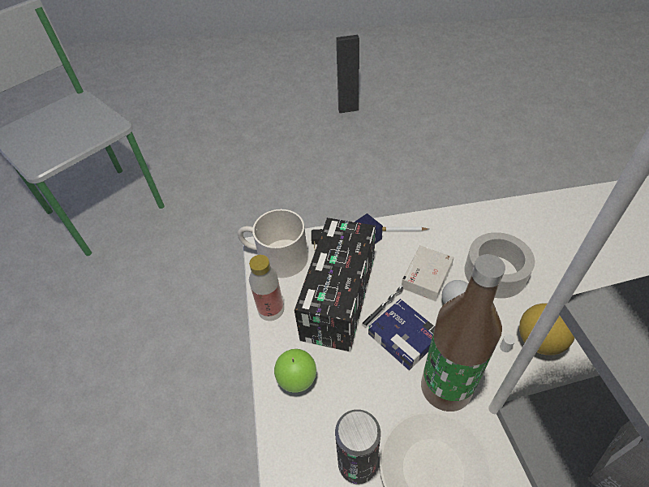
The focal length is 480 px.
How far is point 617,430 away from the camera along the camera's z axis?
0.648 metres

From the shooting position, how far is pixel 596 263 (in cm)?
84.7

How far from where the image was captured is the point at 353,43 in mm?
2360

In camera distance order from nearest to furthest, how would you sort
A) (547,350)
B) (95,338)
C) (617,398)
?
(617,398) < (547,350) < (95,338)

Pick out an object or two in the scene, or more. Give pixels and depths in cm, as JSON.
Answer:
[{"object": "pen", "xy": [404, 229], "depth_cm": 91.1}, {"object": "can", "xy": [357, 446], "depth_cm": 54.0}, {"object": "box", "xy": [427, 273], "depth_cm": 81.9}]

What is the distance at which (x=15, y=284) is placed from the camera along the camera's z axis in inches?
78.92

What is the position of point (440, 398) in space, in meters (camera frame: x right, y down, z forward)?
(0.163, 0.218, 0.668)

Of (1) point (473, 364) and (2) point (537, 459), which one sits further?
(2) point (537, 459)

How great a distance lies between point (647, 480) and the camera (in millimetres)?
522

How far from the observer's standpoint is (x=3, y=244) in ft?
7.063

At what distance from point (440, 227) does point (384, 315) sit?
244 millimetres

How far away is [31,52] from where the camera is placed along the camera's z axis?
1.867 metres

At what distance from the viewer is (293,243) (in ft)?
2.627

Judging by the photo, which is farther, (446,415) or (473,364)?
(446,415)

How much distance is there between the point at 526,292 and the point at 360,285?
0.302m

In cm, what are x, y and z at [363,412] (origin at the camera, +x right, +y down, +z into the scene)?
(4.6, 20.0, 56.3)

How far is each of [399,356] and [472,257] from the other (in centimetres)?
21.6

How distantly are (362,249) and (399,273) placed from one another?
11.9 centimetres
